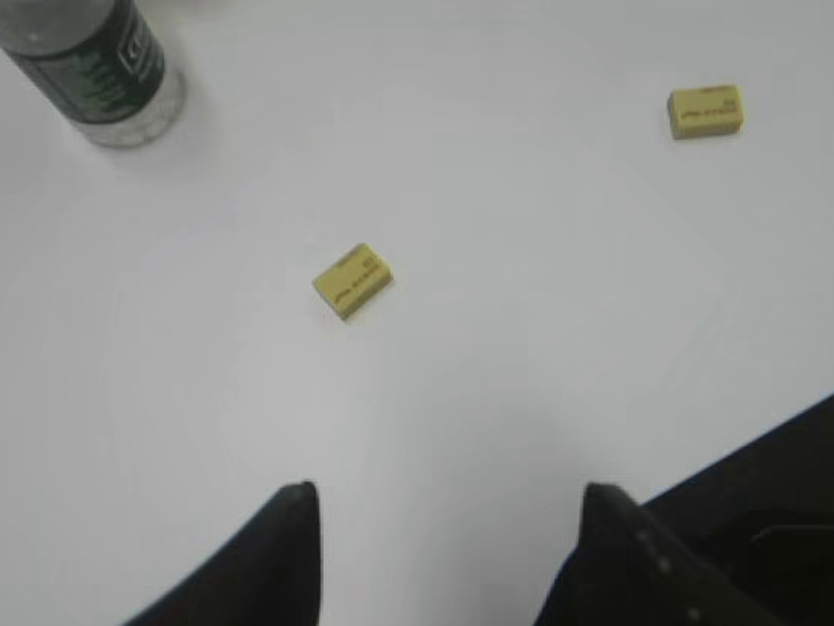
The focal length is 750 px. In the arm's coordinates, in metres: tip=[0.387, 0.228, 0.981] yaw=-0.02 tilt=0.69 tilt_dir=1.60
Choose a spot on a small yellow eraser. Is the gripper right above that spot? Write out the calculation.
Small yellow eraser: at (359, 274)
Going straight down, the gripper lands at: (458, 574)
Offset right in the picture ~ -0.046 m
Offset up in the picture ~ 0.132 m
Picture right, in the arm's axes = (cos(yaw), sin(yaw)) = (cos(-0.02), sin(-0.02)) = (1.000, -0.020)
Picture up, in the arm's axes = (-sin(yaw), cos(yaw)) = (0.020, 1.000)
Move = offset right * picture right + offset up * picture up = -0.046 * (1.000, -0.020) + 0.132 * (0.020, 1.000) = (-0.043, 0.133) m
Target = tip + move = (0.387, 0.228) + (-0.043, 0.133) = (0.344, 0.361) m
Length of the move = sqrt((-0.043)**2 + 0.133**2) = 0.140 m
Lined up (within 0.02 m)? 0.140 >= 0.02, so no
